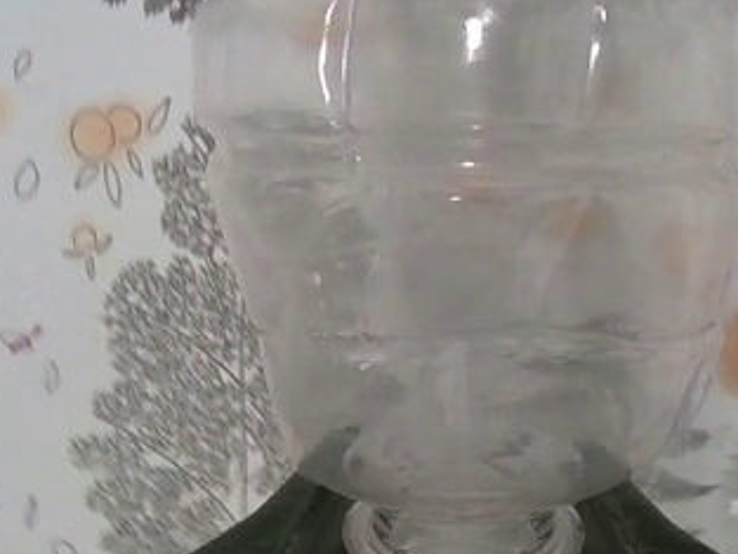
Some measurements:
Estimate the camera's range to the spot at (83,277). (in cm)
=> Approximately 23.3 cm.
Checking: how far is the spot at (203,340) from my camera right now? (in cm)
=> 24.7 cm, roughly.
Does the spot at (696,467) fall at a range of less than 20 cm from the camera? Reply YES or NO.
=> NO
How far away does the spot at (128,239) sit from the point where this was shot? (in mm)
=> Close to 235 mm.
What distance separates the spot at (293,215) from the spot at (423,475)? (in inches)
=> Close to 1.3 in.
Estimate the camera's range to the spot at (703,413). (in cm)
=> 31.7 cm.
